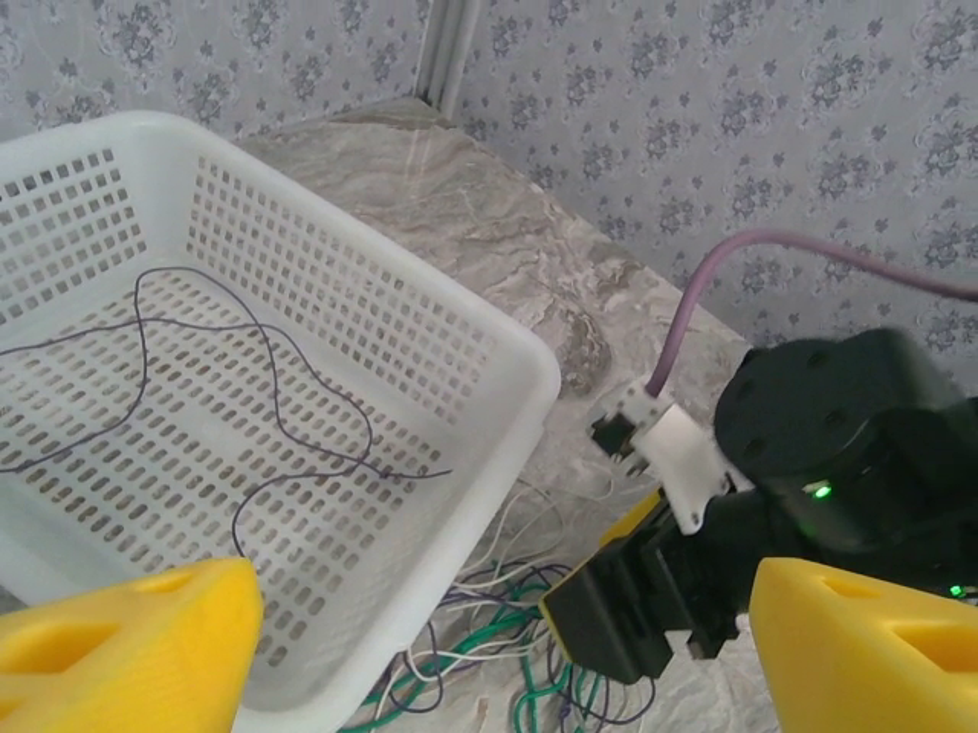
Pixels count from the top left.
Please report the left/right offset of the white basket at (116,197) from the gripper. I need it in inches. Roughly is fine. left: 10in
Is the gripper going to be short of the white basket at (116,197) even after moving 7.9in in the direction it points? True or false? true
